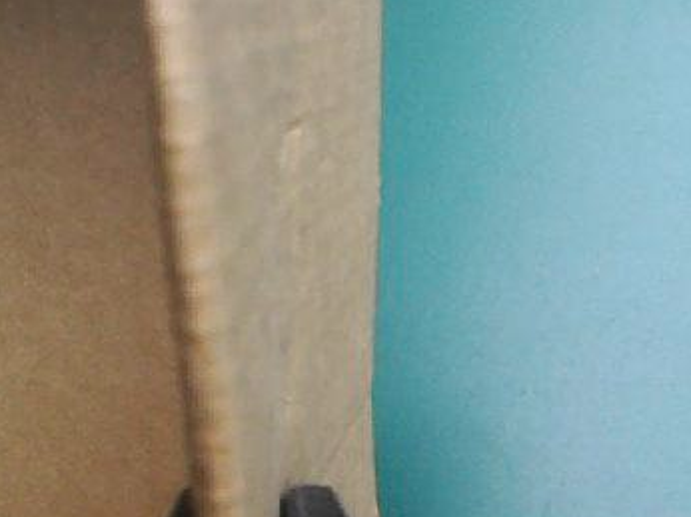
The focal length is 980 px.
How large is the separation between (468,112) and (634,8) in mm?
73

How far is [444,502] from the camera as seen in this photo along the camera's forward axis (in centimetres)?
34.0

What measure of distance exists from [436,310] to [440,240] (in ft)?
0.089

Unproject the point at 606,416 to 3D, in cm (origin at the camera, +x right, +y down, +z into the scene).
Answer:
(8.7, 5.3, 34.3)

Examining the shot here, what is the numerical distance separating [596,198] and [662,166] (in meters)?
0.025

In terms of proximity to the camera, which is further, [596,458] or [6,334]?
[596,458]

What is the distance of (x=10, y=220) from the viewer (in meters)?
0.199

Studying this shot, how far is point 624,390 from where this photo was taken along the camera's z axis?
1.132ft

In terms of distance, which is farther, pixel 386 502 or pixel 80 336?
pixel 386 502

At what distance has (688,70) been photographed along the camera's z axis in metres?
0.383

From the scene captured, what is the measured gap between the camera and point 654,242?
36.1cm

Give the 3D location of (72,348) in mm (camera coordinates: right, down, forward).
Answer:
(-57, 19, 203)

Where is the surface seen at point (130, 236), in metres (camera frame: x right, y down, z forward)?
(-0.043, -0.004, 0.194)

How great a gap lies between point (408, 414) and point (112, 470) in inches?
6.44

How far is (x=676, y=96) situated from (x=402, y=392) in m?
0.148

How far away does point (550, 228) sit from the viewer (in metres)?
0.369

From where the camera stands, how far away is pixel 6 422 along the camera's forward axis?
21.1cm

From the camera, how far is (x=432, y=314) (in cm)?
36.5

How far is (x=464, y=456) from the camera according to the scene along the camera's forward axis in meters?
0.345

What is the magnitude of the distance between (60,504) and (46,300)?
4.7 cm
